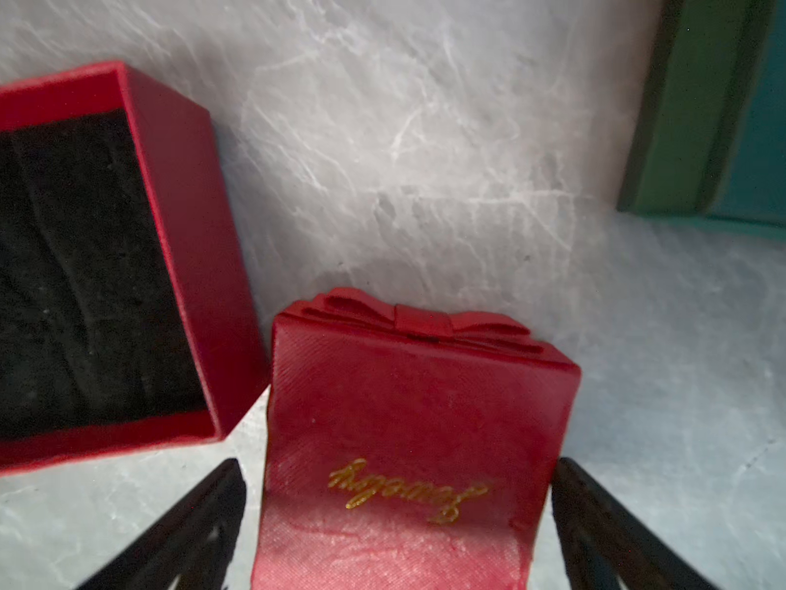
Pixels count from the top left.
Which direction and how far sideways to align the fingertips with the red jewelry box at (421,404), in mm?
6 millimetres right
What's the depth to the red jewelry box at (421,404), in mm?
87 millimetres
